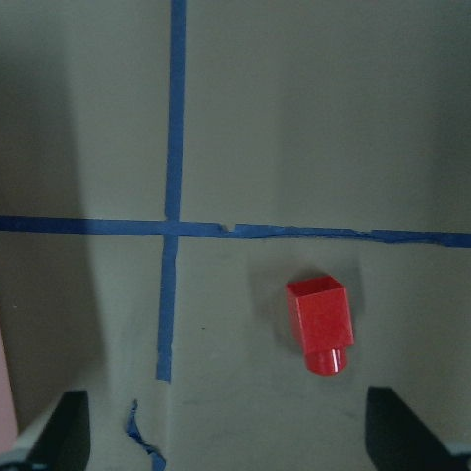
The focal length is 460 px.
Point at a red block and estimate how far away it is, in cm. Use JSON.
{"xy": [317, 299], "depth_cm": 27.2}
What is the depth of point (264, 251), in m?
0.300
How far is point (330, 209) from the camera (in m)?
0.298
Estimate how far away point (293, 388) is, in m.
0.311
